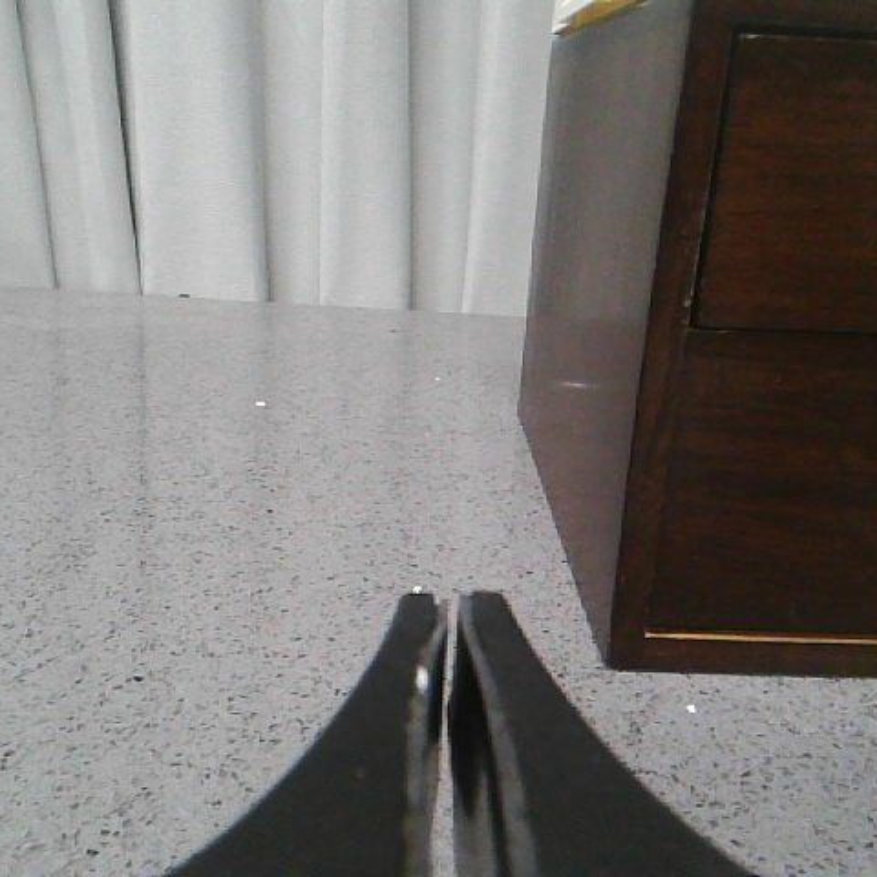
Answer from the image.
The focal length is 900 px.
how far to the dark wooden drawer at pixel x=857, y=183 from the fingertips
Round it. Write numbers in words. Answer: twenty centimetres
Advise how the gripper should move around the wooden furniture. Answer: Move slowly and keep the fingers clear of its corner and side so they don't bump or scratch the wood.
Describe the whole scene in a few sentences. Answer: The view runs low across a pale speckled surface toward a light, hanging curtain in the background. A dark brown wooden piece of furniture with rectangular panels stands on the right, with part of something white and yellowish on top of it. Two dark gripper fingers reach in from the bottom of the view.
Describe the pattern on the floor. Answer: It is pale grey with many small dark specks scattered across it.
